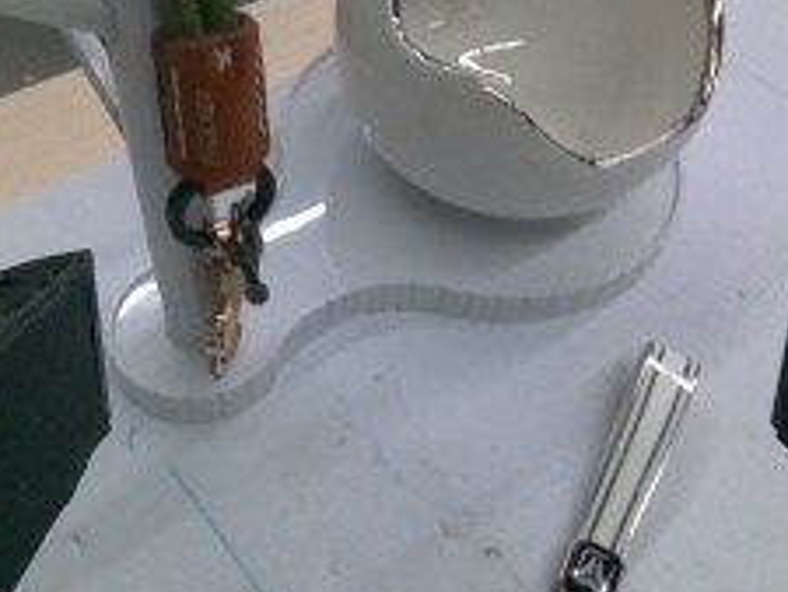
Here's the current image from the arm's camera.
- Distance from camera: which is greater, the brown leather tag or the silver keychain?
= silver keychain
